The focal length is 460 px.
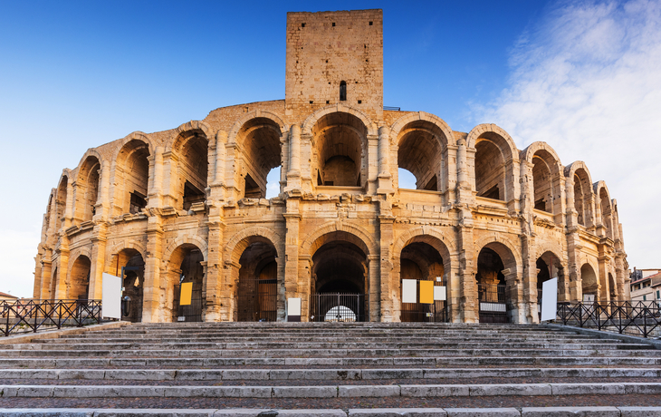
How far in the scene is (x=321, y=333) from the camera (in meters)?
12.3

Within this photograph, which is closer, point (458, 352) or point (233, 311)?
point (458, 352)

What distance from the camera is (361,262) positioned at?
23312 mm

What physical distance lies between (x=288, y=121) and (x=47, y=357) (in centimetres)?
1369

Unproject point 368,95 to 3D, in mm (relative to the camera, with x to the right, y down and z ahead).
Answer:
(1769, -5181, 21281)

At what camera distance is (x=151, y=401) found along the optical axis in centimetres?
654

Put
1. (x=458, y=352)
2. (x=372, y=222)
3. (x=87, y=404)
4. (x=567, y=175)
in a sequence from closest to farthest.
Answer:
(x=87, y=404), (x=458, y=352), (x=372, y=222), (x=567, y=175)

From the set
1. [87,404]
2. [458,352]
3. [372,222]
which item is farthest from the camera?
[372,222]

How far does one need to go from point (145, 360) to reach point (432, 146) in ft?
54.3

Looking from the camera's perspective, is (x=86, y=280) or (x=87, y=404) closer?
(x=87, y=404)

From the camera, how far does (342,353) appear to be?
9.67 metres

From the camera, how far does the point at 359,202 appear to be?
1923cm

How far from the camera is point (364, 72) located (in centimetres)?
2167

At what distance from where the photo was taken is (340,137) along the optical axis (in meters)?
22.9

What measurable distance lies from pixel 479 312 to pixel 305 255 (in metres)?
8.60

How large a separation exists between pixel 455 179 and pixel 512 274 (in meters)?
4.86

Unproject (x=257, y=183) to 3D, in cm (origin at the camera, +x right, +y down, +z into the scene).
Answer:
(-381, -130, 2419)

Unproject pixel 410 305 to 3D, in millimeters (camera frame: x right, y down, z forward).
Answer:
(3905, 4743, 22562)

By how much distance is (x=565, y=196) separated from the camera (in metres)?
22.9

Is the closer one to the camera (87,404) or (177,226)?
(87,404)

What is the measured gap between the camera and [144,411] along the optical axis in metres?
5.79

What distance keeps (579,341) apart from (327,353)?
22.4 feet

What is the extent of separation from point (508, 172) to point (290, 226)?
10.7m
